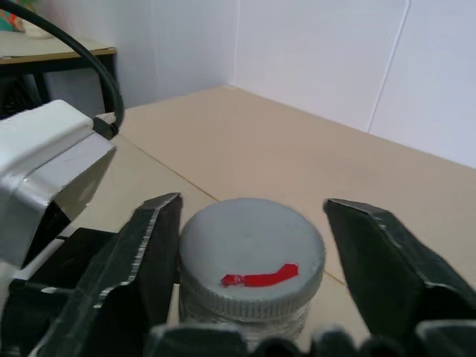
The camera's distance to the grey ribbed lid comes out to 3.5 inches.
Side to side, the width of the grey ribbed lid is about 1.6 inches.
